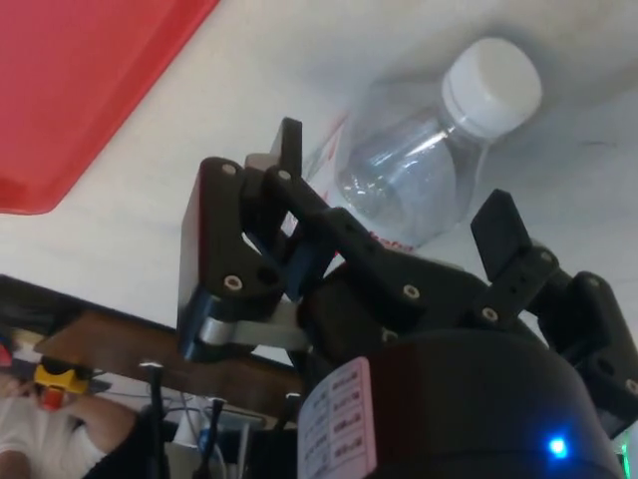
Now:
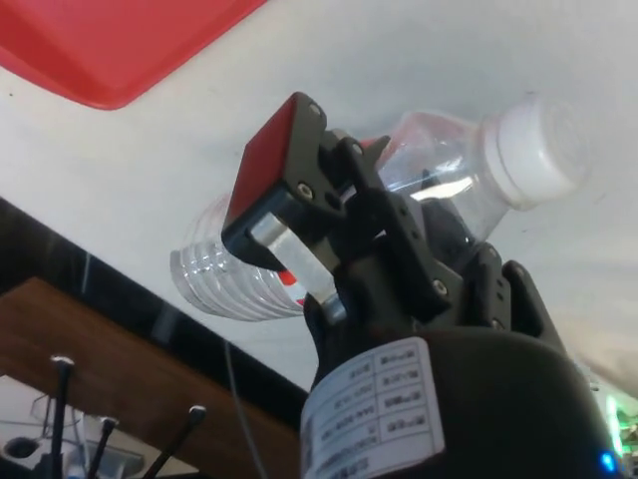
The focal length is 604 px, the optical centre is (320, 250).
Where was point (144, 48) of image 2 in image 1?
[43, 146]
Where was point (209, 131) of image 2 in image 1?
[170, 211]
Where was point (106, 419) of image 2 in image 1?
[214, 399]
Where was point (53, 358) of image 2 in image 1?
[141, 364]
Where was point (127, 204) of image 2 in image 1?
[124, 274]
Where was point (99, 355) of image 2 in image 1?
[182, 361]
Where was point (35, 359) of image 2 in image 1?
[128, 364]
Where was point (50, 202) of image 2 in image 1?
[49, 276]
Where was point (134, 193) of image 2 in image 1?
[125, 266]
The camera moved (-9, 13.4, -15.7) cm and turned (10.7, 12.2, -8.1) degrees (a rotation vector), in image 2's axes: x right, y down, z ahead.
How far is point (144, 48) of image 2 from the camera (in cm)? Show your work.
Match in image 1: (43, 146)
Lens distortion: small
Corrected for the turn = (43, 146) rotated by (-10.7, -12.2, 8.1) degrees = (-111, 202)
Shift in x = -111 - 144 = -255 px
Pixels from centre = -111 - 320 = -431 px
Depth = (focal length * move right - pixels from centre * move ahead) / shift = (604 * (-9) - (-431) * (-15.7)) / (-255) = (-5436 - 6766.7) / (-255) = -12202.7 / (-255) = 47.9 cm
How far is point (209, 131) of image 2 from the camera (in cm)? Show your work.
Match in image 1: (170, 211)
Lens distortion: small
Corrected for the turn = (170, 211) rotated by (-10.7, -12.2, 8.1) degrees = (23, 293)
Shift in x = 23 - 209 = -186 px
Pixels from centre = 23 - 320 = -297 px
Depth = (focal length * move right - pixels from centre * move ahead) / shift = (604 * (-9) - (-297) * (-15.7)) / (-186) = (-5436 - 4662.9) / (-186) = -10098.9 / (-186) = 54.3 cm
